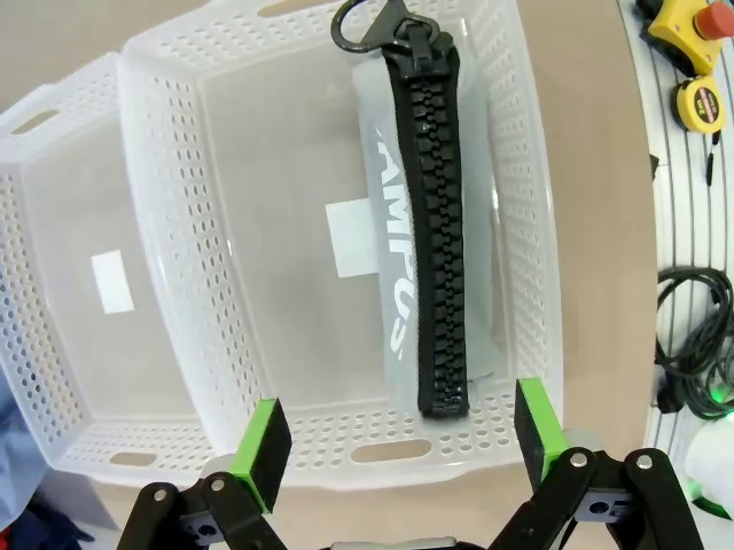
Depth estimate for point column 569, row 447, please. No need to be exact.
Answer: Approx. 9 centimeters
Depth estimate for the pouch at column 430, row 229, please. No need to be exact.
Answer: Approx. 17 centimeters
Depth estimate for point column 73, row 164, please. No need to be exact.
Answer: Approx. 28 centimeters
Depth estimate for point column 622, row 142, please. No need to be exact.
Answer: Approx. 24 centimeters
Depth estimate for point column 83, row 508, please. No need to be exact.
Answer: Approx. 172 centimeters
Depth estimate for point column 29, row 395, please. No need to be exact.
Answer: Approx. 27 centimeters
